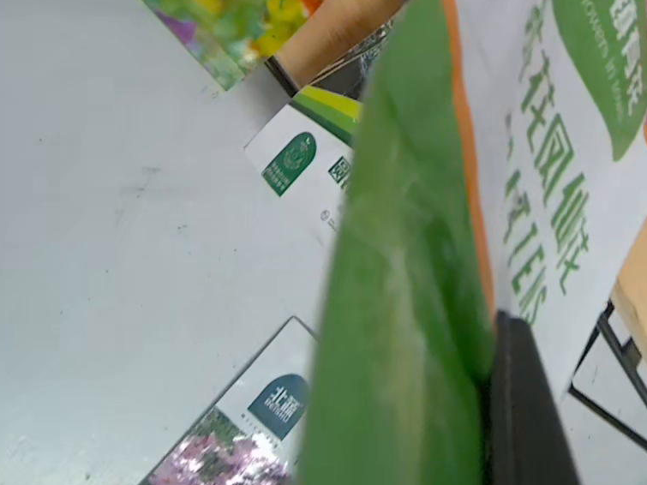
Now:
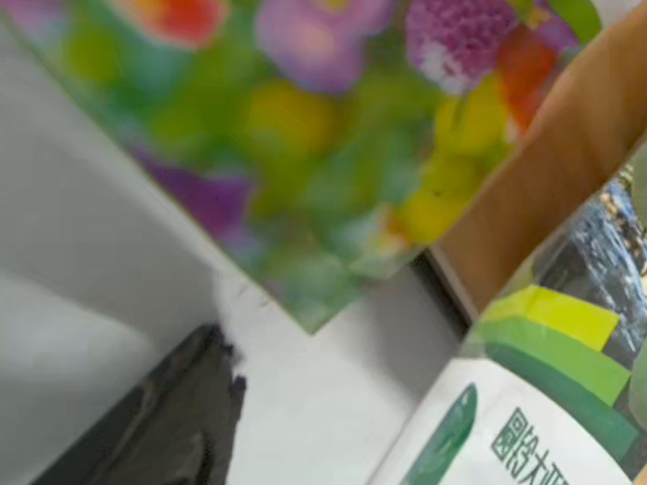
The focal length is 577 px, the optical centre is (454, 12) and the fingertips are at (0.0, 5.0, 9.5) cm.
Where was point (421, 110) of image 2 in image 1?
[260, 1]
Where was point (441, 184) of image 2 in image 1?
[275, 32]
